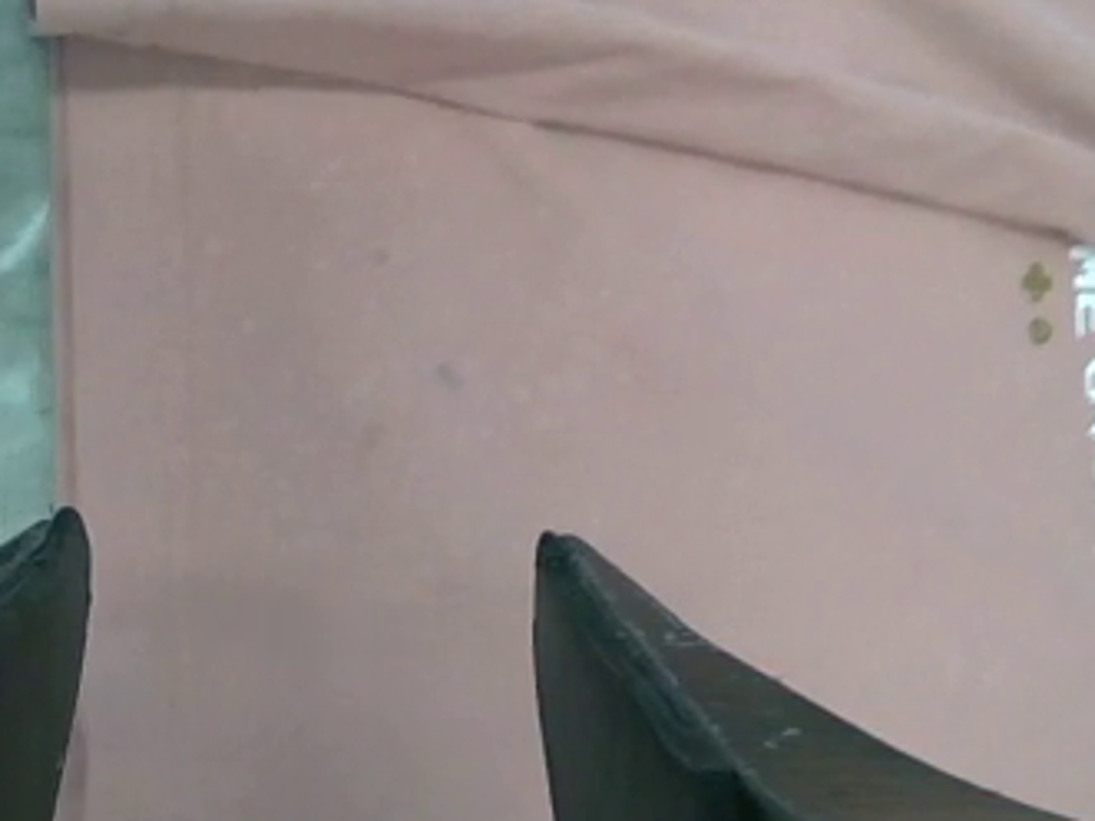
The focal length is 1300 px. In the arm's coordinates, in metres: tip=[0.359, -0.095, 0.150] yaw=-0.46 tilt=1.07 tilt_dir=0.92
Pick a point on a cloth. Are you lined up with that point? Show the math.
Cloth: at (941, 302)
Where the gripper would land if lowered vertically: (120, 579)
Error right in the image ≈ 0.217 m
Error up in the image ≈ 0.077 m
Image right, in the arm's axes = (cos(yaw), sin(yaw)) = (cos(-0.46), sin(-0.46)) = (0.896, -0.444)
Image up, in the arm's axes = (-sin(yaw), cos(yaw)) = (0.444, 0.896)
Move = error right × image right + error up × image up = 0.217 × (0.896, -0.444) + 0.077 × (0.444, 0.896) = (0.229, -0.027) m
Target = tip + move = (0.359, -0.095) + (0.229, -0.027) = (0.588, -0.122) m
Length of the move = √(0.229² + (-0.027)²) = 0.231 m
Lined up (within 0.02 m)? 0.231 ≥ 0.02, so no
